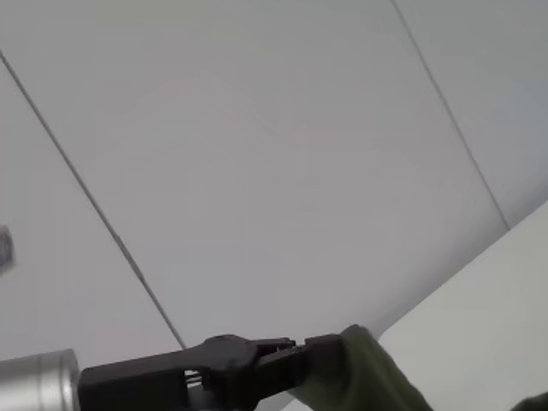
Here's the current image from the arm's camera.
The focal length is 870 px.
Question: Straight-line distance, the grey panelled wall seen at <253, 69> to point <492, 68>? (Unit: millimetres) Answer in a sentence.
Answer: Point <492, 68> lies at a distance from the grey panelled wall seen at <253, 69> of about 299 mm.

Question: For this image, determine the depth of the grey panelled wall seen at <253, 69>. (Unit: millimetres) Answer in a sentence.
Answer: The grey panelled wall seen at <253, 69> is at a depth of 874 mm.

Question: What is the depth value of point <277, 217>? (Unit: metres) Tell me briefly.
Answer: The depth of point <277, 217> is 0.881 m.

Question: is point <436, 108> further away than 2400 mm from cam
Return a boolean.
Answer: False

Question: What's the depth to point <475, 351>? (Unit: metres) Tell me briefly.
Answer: Looking through the camera, point <475, 351> is about 0.729 m away.

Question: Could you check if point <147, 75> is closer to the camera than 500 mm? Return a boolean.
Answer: False

